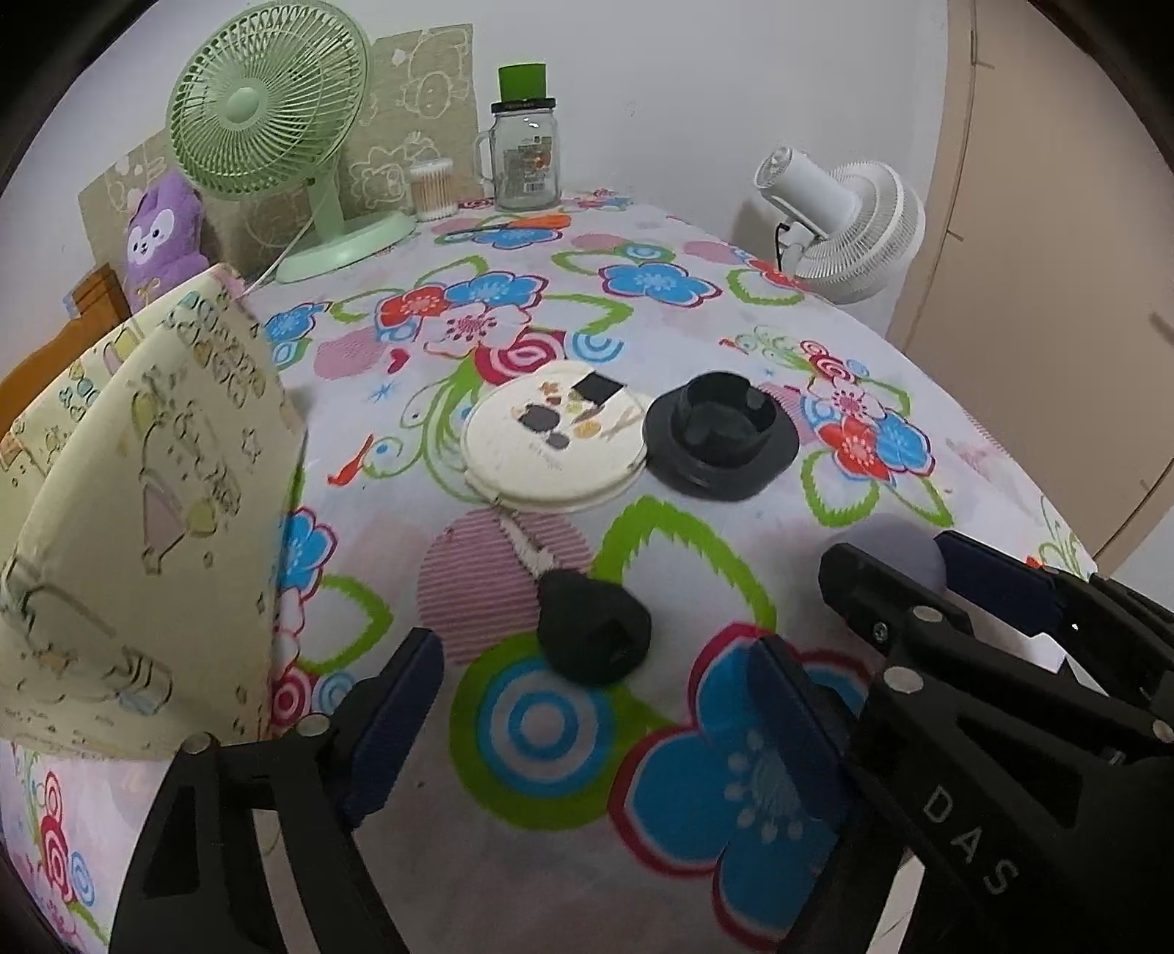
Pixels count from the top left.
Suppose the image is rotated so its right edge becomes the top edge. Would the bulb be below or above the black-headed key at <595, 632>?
above
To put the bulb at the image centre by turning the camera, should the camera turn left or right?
right
